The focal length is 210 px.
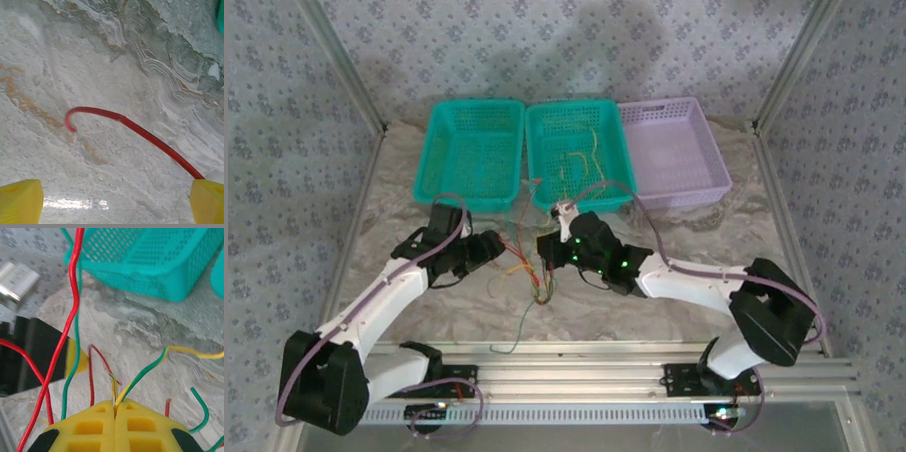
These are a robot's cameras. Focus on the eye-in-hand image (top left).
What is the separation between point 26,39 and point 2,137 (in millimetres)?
70

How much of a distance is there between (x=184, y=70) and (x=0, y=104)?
174 mm

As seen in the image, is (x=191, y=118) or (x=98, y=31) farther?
(x=191, y=118)

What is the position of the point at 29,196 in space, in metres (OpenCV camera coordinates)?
(-0.032, 0.032, 0.082)

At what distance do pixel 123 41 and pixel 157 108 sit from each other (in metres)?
0.072

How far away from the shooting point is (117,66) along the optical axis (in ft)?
0.604

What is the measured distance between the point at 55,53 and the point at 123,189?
0.136 metres

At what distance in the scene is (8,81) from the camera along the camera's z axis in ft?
0.480

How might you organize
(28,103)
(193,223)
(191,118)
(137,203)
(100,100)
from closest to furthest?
(28,103) → (100,100) → (137,203) → (191,118) → (193,223)

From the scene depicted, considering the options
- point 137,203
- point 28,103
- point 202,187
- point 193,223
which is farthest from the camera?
point 193,223

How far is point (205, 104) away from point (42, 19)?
0.628 feet

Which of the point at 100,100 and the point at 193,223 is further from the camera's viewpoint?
the point at 193,223

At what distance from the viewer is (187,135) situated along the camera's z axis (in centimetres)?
23.6

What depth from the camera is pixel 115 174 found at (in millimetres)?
198

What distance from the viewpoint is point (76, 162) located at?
0.178m

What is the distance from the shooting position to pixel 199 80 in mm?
234

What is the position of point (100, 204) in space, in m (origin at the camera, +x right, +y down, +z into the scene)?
(-0.010, 0.084, 0.194)

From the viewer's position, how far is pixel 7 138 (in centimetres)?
15.0

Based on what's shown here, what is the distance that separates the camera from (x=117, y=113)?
0.190 meters

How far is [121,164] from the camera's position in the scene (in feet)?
0.655

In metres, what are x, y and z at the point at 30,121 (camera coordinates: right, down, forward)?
(-0.059, 0.007, 0.156)

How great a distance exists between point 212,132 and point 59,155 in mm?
184

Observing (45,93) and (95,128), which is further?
(95,128)
